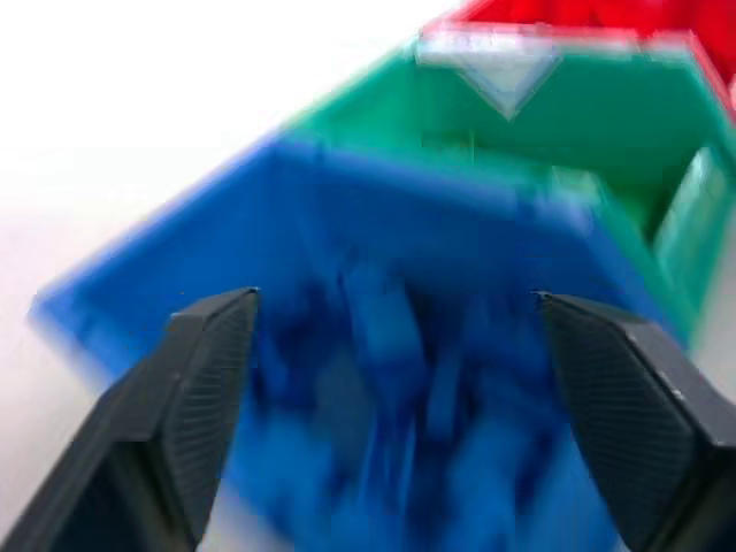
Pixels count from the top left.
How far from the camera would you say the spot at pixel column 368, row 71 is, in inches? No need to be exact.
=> About 11 in
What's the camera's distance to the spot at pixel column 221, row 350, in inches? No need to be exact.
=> About 3 in
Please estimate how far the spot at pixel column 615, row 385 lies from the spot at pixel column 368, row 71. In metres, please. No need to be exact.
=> About 0.25 m
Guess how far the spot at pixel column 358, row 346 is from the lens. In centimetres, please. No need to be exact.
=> About 19 cm
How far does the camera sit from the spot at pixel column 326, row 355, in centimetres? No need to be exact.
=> About 21 cm
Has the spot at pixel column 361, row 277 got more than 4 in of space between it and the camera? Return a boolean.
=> True
